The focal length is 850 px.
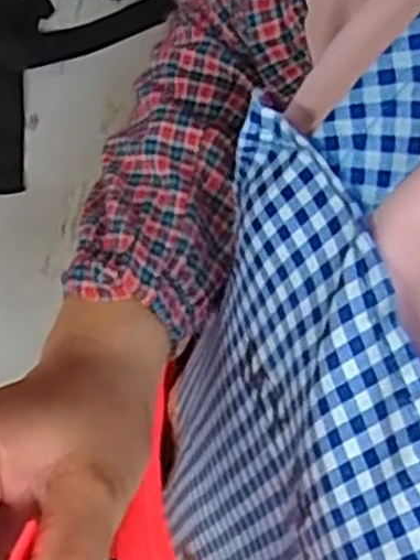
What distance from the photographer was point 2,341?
542mm

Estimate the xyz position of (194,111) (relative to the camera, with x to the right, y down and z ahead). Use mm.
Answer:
(-7, -74, 373)

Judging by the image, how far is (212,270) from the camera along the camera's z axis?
0.358 m

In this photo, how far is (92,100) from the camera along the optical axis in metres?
0.600

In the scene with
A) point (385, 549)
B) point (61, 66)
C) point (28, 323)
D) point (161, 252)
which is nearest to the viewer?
point (385, 549)

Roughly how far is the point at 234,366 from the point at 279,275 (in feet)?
0.198

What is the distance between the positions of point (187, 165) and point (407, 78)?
0.473 feet

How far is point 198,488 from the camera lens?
0.394m

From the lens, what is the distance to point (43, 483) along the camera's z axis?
10.30 inches

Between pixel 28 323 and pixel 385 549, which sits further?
pixel 28 323

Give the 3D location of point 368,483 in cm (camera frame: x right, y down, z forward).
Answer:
(4.2, 5.5, 24.6)

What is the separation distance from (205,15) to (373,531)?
240 mm

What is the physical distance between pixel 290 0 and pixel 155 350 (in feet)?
0.486

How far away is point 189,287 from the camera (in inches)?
13.61

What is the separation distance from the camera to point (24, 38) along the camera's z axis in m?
0.600

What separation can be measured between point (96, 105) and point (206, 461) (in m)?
0.311

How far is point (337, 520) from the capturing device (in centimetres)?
25.4

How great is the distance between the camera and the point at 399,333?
0.235 meters

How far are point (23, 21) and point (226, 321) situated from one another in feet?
1.223

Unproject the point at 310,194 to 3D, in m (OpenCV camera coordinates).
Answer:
(0.030, -0.026, 0.261)

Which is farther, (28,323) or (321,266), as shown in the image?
(28,323)

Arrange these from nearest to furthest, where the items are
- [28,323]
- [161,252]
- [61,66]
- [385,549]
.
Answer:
[385,549], [161,252], [28,323], [61,66]
